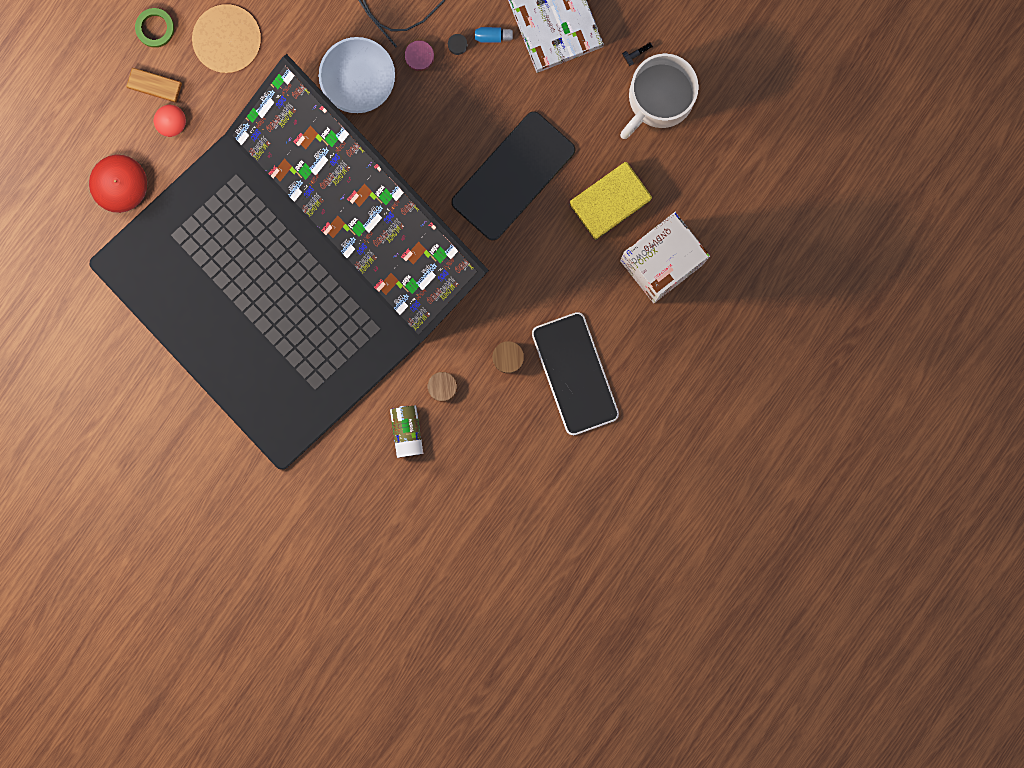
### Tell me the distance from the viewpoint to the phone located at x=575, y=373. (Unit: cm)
535 centimeters

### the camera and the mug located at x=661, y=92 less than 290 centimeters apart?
no

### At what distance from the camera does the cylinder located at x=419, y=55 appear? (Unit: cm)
535 centimeters

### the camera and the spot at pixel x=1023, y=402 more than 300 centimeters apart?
yes

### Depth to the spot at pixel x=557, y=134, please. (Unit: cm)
536 centimeters

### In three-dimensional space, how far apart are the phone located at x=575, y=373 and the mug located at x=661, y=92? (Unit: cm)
37 centimeters

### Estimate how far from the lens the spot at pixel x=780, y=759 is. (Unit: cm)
535 centimeters

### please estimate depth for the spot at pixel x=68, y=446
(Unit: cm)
536 centimeters

